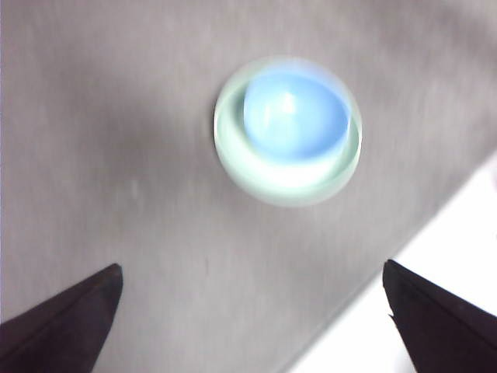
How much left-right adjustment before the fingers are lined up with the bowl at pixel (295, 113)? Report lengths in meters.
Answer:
Right: 0.056m
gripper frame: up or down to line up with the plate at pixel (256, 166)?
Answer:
Down
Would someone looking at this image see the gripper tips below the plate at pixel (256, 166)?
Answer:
Yes
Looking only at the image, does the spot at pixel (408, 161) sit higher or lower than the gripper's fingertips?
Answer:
Higher
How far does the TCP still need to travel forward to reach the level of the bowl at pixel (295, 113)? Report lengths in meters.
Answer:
About 0.390m
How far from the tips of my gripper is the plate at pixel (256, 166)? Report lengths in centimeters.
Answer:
About 34.6cm
